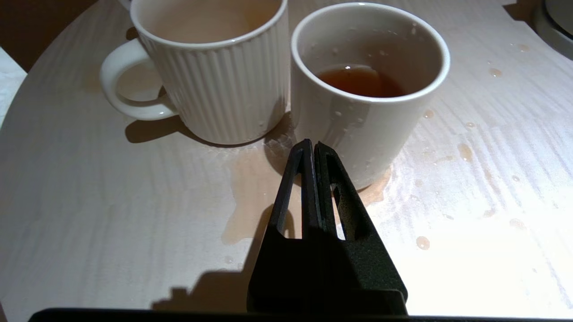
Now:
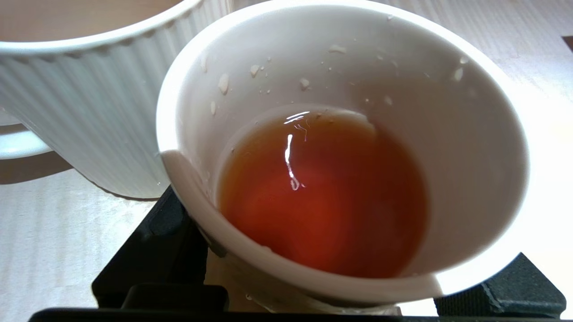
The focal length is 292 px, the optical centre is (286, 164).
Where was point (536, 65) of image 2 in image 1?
[486, 27]
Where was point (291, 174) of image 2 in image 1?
hidden
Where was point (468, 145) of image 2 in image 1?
[415, 65]
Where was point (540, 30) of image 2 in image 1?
[490, 0]
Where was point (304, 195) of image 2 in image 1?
hidden
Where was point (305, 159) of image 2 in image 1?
hidden
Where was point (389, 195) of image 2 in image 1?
hidden
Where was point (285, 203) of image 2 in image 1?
hidden
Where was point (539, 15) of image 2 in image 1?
out of view
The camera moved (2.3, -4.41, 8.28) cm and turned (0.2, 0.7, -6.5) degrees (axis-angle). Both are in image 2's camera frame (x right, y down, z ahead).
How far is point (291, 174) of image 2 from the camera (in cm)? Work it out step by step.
In image 1: hidden, so can't triangulate
Estimated depth ≈ 12.7 cm
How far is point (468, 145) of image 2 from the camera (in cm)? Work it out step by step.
In image 1: (415, 65)
Lens distortion: small
Without the rotation = (415, 65) rotated by (-0.2, -0.7, 6.5) degrees = (421, 82)
Disparity in y = 82 − 145 = -63 px
Pixels from centre = 82 − 164 = -82 px
Depth = (focal length × move down − pixels from centre × move ahead) / disparity = (292 × (-4.41) − (-82) × 8.28) / (-63) = (-1287.72 − (-678.96)) / (-63) = -608.76 / (-63) = 9.7 cm
